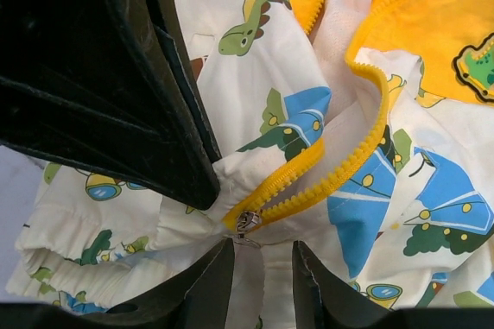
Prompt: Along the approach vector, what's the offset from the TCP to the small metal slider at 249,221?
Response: About 9mm along the axis.

